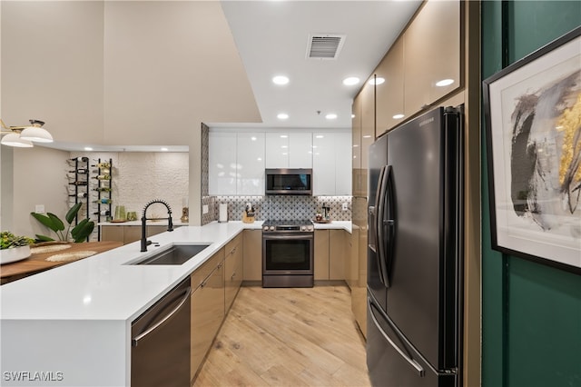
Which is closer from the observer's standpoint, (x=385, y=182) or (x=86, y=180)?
(x=385, y=182)

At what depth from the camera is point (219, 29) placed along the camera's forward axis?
155 inches

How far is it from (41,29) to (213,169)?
3.15m

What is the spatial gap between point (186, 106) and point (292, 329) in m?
3.44

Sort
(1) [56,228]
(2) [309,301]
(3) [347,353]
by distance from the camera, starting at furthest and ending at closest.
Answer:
(1) [56,228] > (2) [309,301] > (3) [347,353]

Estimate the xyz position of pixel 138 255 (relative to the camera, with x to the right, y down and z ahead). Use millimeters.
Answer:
(-1213, 496, 2029)

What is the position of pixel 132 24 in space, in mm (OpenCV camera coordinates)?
(-2420, -2587, 3908)

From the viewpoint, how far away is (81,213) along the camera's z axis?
451 centimetres

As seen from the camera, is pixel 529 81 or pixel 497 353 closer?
pixel 529 81

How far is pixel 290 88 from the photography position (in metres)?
2.53

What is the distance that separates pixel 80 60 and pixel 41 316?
4.44 meters

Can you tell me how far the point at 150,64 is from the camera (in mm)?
3941

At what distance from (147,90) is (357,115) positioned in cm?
330

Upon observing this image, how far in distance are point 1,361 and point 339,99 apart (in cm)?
301

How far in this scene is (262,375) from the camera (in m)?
2.00

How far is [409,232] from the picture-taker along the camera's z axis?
4.31 feet

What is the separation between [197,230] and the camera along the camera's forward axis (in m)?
3.46

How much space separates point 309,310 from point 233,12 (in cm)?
300

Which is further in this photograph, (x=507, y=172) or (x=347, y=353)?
(x=347, y=353)

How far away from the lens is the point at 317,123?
3.86 meters

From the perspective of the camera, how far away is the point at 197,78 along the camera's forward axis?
3949mm

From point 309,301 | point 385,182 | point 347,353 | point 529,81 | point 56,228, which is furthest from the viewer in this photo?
point 56,228

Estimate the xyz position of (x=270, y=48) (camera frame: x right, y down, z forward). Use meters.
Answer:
(-0.15, -1.03, 1.81)
